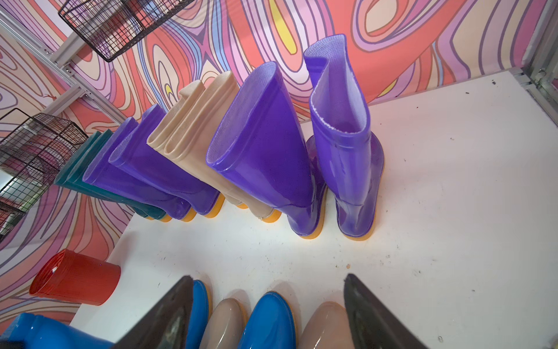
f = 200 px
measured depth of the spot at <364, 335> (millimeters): 81
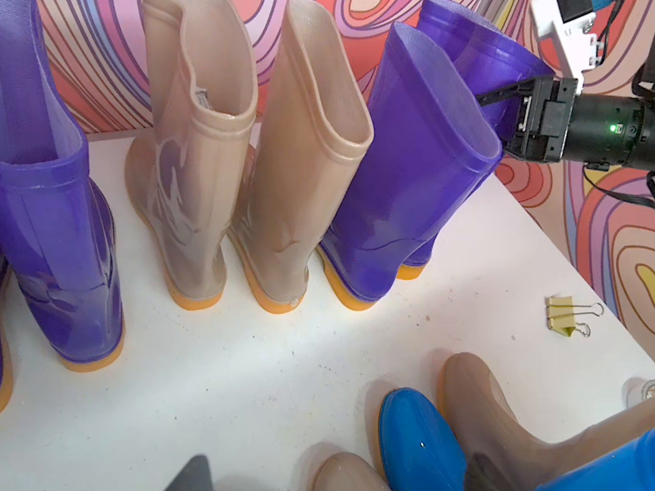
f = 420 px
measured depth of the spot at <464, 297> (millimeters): 584
